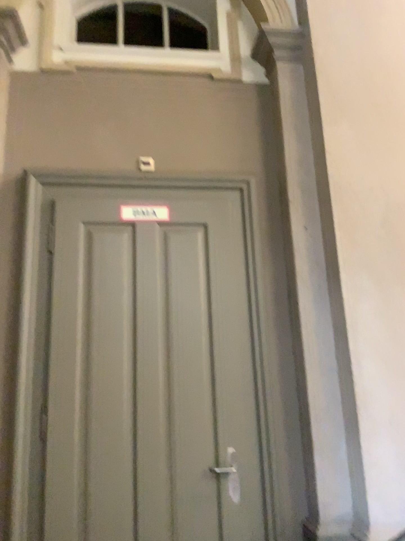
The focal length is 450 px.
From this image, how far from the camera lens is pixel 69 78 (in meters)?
2.96

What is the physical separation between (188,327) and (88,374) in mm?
589

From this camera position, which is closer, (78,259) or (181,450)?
(181,450)

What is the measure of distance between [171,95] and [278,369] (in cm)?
191

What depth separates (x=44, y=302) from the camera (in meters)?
2.49

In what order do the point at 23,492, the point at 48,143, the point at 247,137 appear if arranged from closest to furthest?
the point at 23,492 < the point at 48,143 < the point at 247,137

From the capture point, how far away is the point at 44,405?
7.70 ft

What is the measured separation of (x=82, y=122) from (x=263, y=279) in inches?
59.8

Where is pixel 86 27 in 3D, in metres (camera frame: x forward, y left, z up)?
(3.36, 0.87, 1.79)

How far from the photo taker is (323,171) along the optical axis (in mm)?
2689

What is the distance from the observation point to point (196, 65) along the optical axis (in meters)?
3.09

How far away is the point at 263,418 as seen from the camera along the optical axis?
98.5 inches

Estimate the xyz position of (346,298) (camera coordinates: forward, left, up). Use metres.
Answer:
(2.45, -0.77, -0.16)

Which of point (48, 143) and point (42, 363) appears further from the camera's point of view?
point (48, 143)

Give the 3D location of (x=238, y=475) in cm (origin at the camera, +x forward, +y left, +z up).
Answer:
(239, -18, -109)

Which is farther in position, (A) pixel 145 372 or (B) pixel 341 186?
(B) pixel 341 186

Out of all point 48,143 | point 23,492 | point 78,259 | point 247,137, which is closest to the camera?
point 23,492

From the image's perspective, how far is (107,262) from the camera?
258 cm

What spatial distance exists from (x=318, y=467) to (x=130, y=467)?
1020 mm

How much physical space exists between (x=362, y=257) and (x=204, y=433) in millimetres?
1291

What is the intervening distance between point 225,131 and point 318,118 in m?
0.61

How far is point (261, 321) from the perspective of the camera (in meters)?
2.62

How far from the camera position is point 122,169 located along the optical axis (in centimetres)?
282
